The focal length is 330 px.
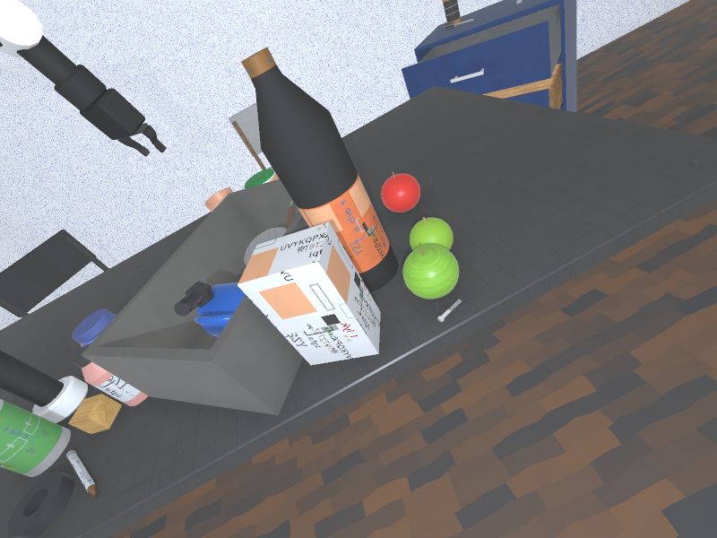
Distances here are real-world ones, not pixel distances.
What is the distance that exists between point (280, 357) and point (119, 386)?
10.83 inches

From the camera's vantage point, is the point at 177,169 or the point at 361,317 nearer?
the point at 361,317

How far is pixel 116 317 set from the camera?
48.2 centimetres

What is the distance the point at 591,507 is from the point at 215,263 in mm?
1060

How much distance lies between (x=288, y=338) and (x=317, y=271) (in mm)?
121

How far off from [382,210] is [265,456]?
113.6cm

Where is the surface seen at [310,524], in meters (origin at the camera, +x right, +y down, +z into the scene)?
(-0.152, 0.808, 1.058)

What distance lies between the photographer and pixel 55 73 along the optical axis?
496 mm

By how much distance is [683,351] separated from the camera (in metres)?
0.985

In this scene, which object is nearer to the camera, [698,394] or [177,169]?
[698,394]

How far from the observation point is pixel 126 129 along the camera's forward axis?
0.561 m

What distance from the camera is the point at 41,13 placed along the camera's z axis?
1864 millimetres

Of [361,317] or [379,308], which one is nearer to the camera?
[361,317]

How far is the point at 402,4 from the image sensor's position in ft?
7.283

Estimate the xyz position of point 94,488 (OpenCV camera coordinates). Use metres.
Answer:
(-0.334, 0.277, 0.423)

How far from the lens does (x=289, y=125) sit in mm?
340

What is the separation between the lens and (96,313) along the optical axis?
54.0 cm
